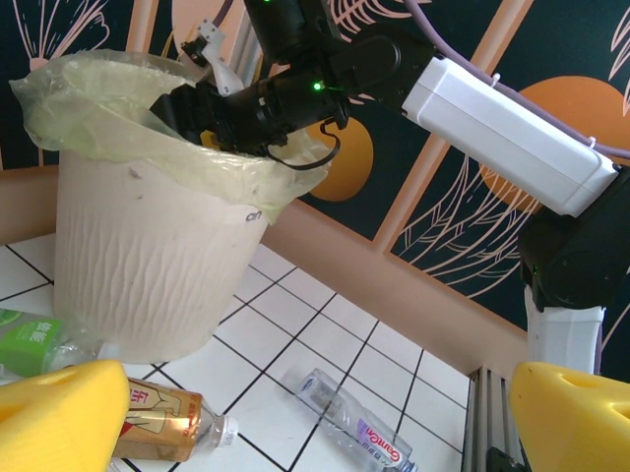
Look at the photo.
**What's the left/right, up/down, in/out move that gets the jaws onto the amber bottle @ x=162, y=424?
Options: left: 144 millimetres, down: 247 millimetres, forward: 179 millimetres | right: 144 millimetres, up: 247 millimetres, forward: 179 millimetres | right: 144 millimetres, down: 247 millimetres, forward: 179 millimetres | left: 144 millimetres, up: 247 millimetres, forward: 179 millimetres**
left: 144 millimetres, down: 247 millimetres, forward: 179 millimetres

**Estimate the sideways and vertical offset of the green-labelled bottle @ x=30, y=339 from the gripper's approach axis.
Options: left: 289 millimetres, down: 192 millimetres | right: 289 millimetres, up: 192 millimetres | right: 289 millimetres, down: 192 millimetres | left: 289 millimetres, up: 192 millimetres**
left: 289 millimetres, down: 192 millimetres

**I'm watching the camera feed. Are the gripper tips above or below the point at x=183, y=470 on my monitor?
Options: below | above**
above

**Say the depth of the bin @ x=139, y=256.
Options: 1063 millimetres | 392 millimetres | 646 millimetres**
392 millimetres

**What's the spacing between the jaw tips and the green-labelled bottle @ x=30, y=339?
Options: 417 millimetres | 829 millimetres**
417 millimetres

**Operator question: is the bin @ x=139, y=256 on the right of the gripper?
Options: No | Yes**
No

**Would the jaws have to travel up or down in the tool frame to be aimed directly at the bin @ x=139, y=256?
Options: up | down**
down

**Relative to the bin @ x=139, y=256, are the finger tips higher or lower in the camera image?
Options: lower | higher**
lower

